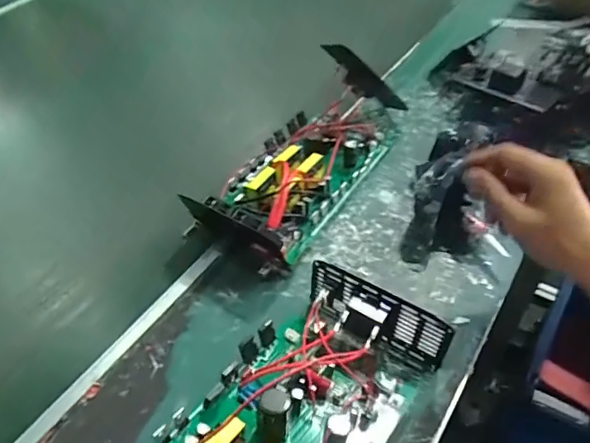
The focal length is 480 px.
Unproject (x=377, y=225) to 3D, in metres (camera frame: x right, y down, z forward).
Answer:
(0.093, 0.004, 0.542)

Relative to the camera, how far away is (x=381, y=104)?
67.2cm

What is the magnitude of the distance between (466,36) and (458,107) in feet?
0.616

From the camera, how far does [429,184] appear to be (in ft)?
1.625

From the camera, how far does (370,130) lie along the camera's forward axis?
63.2cm

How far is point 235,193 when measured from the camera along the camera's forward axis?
22.76 inches

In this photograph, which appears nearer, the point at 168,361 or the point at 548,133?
the point at 168,361

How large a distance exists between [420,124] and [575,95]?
20.1 centimetres

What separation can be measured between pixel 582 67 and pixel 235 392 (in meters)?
0.662

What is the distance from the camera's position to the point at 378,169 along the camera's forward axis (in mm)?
607

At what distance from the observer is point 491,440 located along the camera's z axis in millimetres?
951

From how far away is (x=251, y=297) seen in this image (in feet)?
1.584

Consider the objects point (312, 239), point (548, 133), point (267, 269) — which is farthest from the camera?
point (548, 133)

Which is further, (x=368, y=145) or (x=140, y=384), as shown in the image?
(x=368, y=145)

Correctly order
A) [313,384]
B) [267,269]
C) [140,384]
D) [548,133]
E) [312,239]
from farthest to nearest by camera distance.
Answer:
[548,133] → [312,239] → [267,269] → [140,384] → [313,384]

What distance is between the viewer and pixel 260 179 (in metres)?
0.567

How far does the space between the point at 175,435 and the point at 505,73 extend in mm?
579

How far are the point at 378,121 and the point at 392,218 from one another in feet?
0.625

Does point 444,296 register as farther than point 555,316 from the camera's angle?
No

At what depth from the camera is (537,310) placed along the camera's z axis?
116.6 cm

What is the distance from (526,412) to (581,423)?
103 millimetres

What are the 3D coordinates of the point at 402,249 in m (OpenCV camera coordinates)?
(0.115, 0.030, 0.516)

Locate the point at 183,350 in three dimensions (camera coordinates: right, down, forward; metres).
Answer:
(-0.102, 0.119, 0.444)
